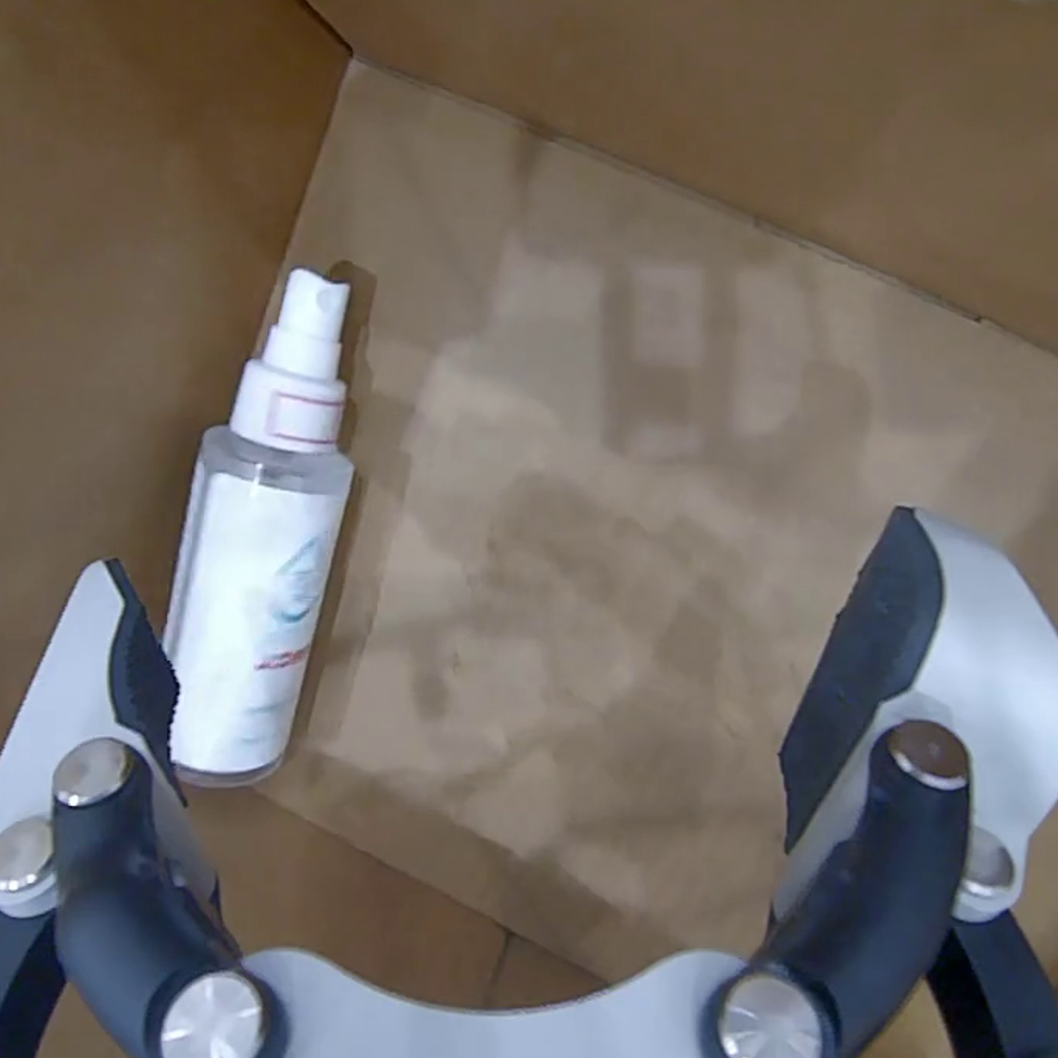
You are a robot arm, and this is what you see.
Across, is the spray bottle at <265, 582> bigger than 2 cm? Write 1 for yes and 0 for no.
1
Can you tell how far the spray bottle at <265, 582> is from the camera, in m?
0.204 m
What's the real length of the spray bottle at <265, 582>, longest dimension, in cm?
14.8 cm
